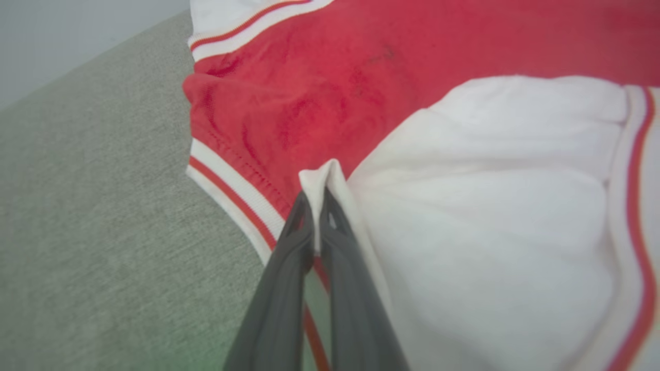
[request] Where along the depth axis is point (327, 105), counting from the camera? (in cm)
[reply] I'd say 11.4 centimetres.
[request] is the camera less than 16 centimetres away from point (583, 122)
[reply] Yes
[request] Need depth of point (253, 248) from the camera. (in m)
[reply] I'd estimate 0.095 metres.
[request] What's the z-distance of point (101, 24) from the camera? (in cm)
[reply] 29.5 centimetres or so.
